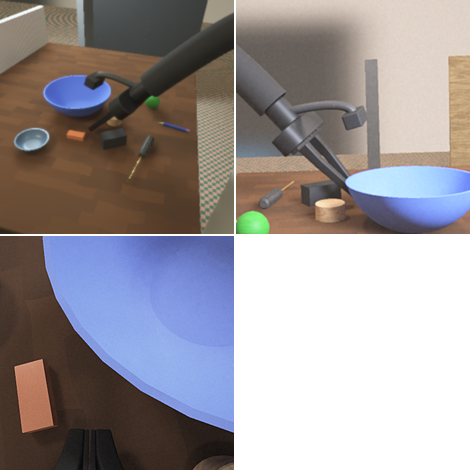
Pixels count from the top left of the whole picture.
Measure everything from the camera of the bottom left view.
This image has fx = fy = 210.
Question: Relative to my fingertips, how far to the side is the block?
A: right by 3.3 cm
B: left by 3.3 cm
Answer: B

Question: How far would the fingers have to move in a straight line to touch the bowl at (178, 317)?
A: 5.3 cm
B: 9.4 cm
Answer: B

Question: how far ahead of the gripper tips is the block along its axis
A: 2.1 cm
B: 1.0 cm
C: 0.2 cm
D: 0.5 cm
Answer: A

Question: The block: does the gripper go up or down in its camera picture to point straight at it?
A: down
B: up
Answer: B

